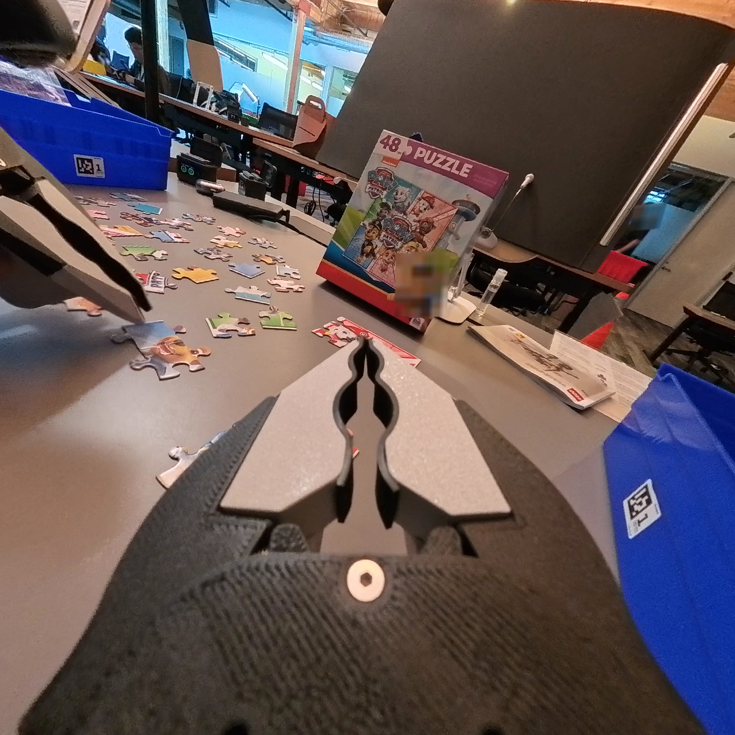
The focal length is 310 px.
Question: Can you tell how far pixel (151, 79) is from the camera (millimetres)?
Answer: 1264 mm

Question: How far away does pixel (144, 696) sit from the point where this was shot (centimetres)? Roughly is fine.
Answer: 4 cm

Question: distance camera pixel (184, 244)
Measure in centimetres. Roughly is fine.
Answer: 43 cm

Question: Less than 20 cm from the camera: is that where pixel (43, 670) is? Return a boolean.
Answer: true

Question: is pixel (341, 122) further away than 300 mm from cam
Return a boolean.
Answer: true

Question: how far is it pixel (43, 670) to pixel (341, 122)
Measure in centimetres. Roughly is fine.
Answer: 65 cm

